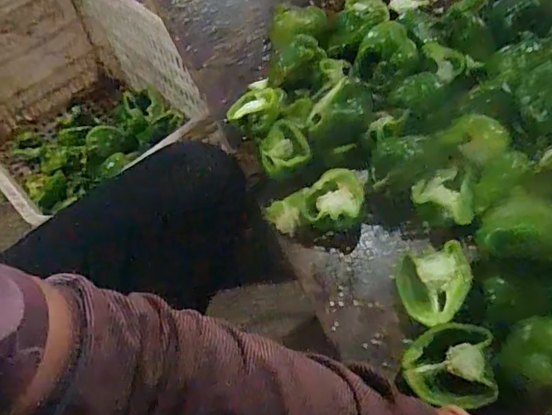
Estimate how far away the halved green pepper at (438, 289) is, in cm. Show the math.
Edges: (408, 253), (432, 327)
Actual size ≈ 6.8 cm
Size in pixels = √((432 − 408)² + (327 − 253)²) = 78 px
Focal length ≈ 490 px
Depth = focal length × actual size / size in pixels = 490 × 6.8 / 78 = 42.7 cm
